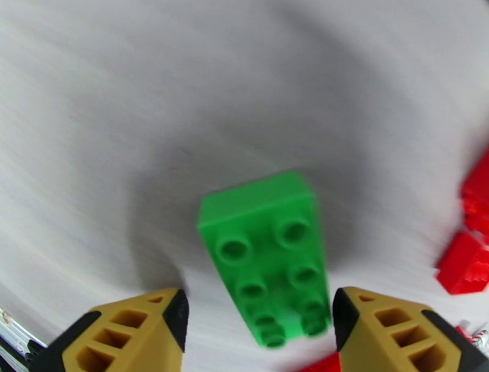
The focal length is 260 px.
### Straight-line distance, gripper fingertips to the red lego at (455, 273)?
4.2in.

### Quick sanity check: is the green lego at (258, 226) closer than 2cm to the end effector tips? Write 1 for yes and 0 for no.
0

